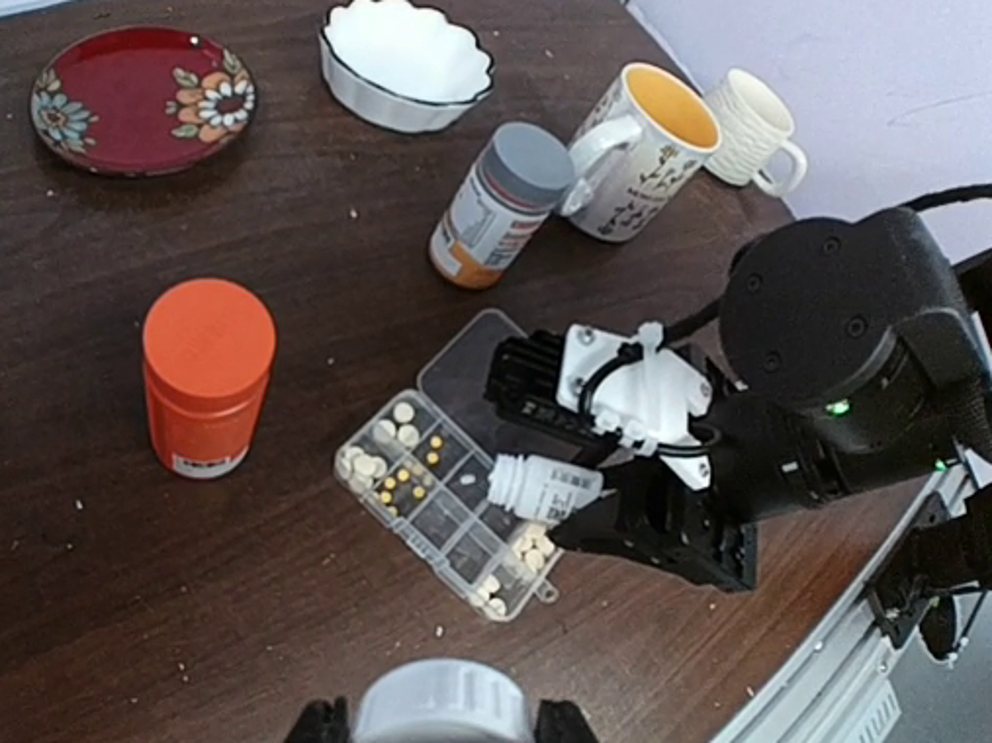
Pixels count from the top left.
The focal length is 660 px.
[request] Does a leftward nudge carry the orange-red bottle at (208,372) away from the centre or toward the centre of the image?
[reply] away from the centre
[request] To close the gap between the white cap at (441,738) and the ribbed cup at (754,126) by moving only the white cap at (441,738), which way should the arm slide it in the image, left or right?
[reply] right
[request] If this camera image were flipped horizontally once, which side of the ribbed cup at (754,126) would the white cap at (441,738) be on: right or left?
[reply] right
[request] Suppose the image is mirrored so that its top and bottom trade places. Is the red plate at (145,96) then on the left or right side?
[reply] left
[request] Which would a lidar pulse from the camera bounce back from later: the grey-capped bottle at (497,200) or the white cap at (441,738)?
[reply] the grey-capped bottle
